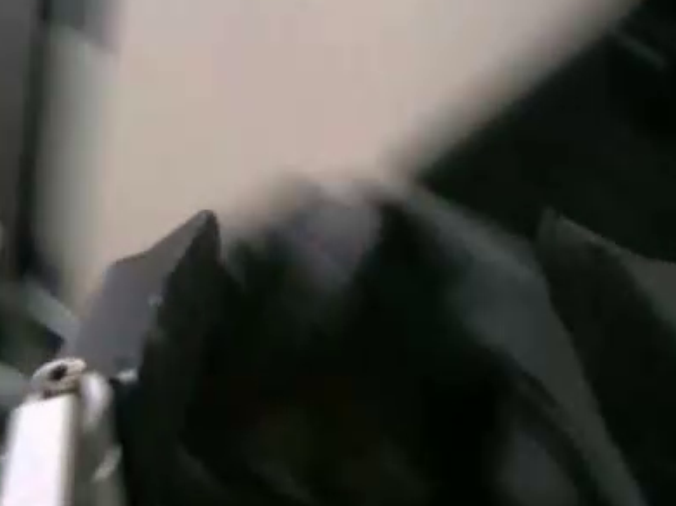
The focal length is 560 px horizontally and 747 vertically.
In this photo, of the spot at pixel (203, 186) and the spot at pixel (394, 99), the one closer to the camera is the spot at pixel (394, 99).
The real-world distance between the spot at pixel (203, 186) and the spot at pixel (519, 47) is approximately thirty-four centimetres.
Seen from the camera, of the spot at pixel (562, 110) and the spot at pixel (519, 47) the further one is the spot at pixel (519, 47).
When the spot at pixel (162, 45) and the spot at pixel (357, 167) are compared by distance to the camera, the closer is the spot at pixel (357, 167).
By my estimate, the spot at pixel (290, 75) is fifty-two centimetres from the camera.
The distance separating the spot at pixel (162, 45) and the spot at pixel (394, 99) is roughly thirty-two centimetres.
